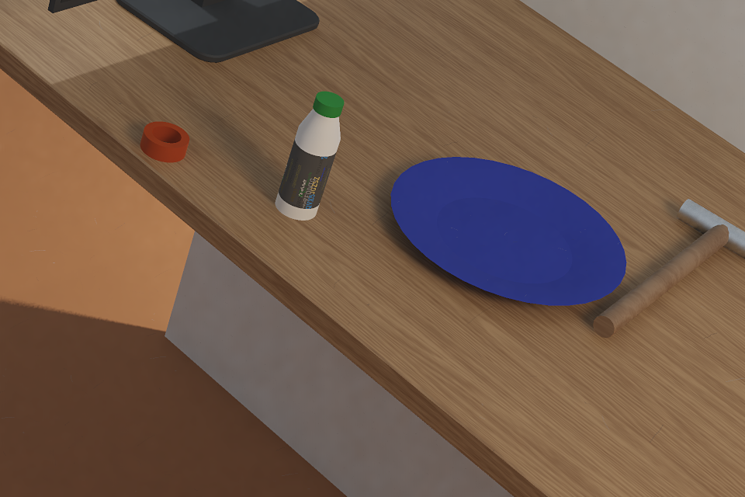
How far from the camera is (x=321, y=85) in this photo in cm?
236.2

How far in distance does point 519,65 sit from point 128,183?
134.5 cm

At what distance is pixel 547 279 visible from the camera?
215.2cm

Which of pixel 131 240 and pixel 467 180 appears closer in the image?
pixel 467 180

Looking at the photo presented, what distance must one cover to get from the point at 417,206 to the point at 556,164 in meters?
0.257

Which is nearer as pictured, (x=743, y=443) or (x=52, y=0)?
(x=743, y=443)

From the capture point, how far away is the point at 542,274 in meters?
2.157

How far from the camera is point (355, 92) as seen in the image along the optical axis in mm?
2372

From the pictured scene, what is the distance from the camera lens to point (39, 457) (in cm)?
305.7

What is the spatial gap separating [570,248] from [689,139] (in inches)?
14.79

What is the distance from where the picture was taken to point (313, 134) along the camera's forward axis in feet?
6.763

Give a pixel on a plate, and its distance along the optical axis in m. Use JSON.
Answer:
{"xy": [508, 231], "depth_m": 2.209}

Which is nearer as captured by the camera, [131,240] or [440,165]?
[440,165]

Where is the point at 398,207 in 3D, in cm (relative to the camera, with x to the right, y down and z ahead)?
(2.8, -4.4, 215.7)

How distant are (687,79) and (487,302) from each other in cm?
60.8

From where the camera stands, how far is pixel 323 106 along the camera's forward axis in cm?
204.8

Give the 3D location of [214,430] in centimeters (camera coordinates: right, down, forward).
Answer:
(-25.3, 29.2, 322.3)

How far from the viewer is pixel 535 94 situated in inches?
98.28
